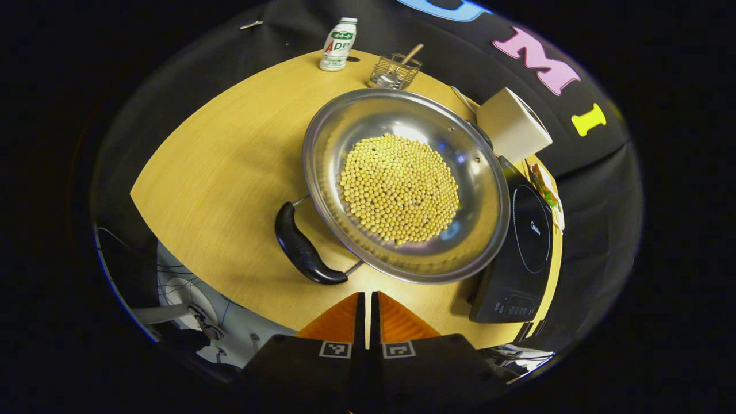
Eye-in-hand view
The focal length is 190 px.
the point at (388, 219) distance from lens: 22.1 cm
camera-to-point at (449, 198) distance: 25.5 cm
the point at (335, 181) camera range: 21.9 cm
closer to camera (the point at (356, 81) vs the point at (428, 188)): the point at (428, 188)
the point at (254, 271) depth from viewpoint: 16.1 cm
the point at (310, 80) camera distance: 28.6 cm
distance the point at (356, 81) to the point at (335, 181): 30.8 cm
